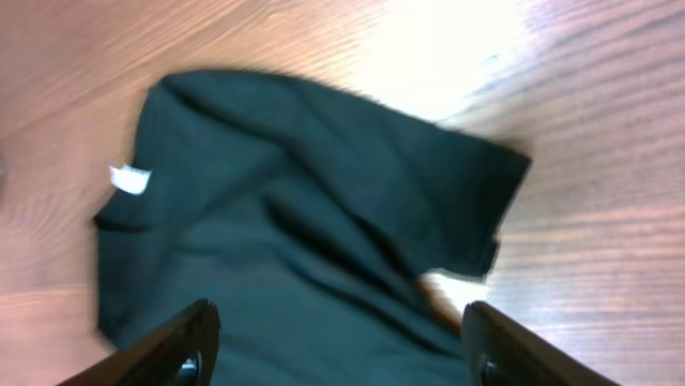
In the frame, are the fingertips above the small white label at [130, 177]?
no
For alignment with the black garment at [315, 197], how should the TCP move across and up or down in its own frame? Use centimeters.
left: 2.2 centimeters, then down: 5.9 centimeters
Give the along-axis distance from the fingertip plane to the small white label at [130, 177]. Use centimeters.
27.1 centimeters
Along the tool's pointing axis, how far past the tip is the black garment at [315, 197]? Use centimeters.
20.0 centimeters
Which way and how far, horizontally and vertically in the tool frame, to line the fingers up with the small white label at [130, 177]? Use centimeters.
left: 22.7 centimeters, then down: 6.9 centimeters
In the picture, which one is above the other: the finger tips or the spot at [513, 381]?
the finger tips
